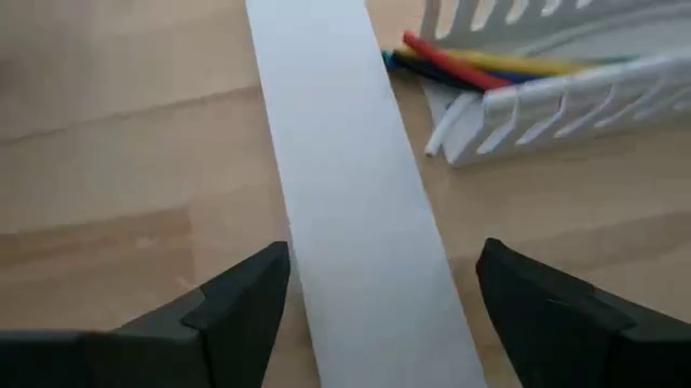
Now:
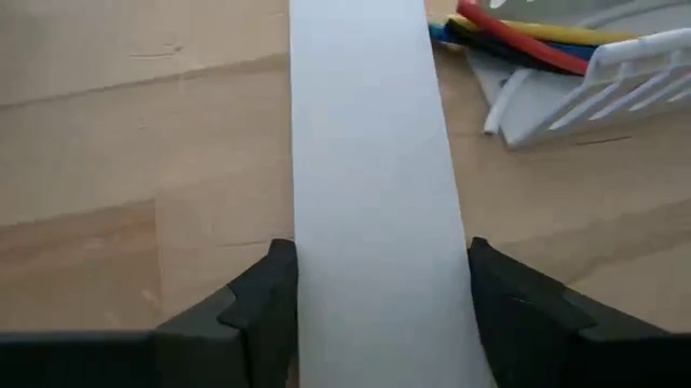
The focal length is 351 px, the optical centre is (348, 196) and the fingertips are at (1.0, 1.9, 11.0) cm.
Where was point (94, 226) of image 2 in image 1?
[140, 228]
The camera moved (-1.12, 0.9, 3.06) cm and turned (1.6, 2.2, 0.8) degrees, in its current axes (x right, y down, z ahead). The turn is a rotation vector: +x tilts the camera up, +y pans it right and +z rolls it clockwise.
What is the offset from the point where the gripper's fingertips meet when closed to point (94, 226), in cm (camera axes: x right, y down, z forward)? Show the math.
Match in image 1: (140, 228)
Lens distortion: small
With the camera's turn undone = (140, 228) rotated by (-1.6, -2.2, -0.8) degrees = (121, 242)
Shift in x = 121 − 94 = 27 px
Pixels from centre = 121 − 348 = -227 px
Depth = (focal length × move right − pixels from centre × move ahead) ÷ shift = (351 × (-1.12) − (-227) × 3.06) ÷ 27 = (-393.12 − (-694.62)) ÷ 27 = 301.5 ÷ 27 = 11.2 cm
Right of the camera = (x − centre x) × depth ÷ focal length = (94 − 348) × 11.2 ÷ 351 = -8.1 cm
Down from the camera = (y − centre y) × depth ÷ focal length = (226 − 196) × 11.2 ÷ 351 = 1.0 cm
From the fingertips = (right, down, depth) − fingertips = (-8.1, 1.0, 11.2) − (1.0, 1.9, 11.0) = (-9.1, -0.9, 0.2) cm
Would closing now pinch that exact spot? no
